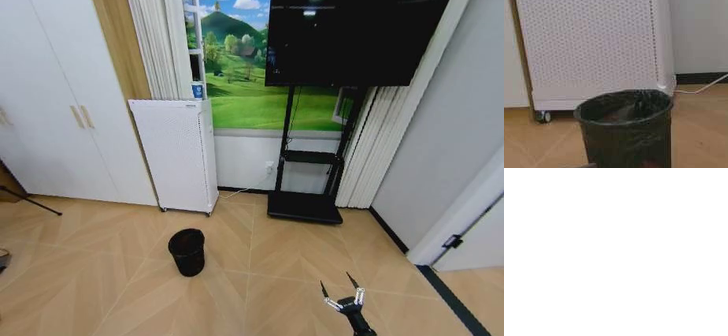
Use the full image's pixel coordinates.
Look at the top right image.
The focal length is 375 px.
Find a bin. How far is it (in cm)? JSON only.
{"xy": [625, 145], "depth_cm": 80.3}
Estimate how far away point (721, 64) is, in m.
1.876
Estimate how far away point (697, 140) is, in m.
1.294
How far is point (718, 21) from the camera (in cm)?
181.5
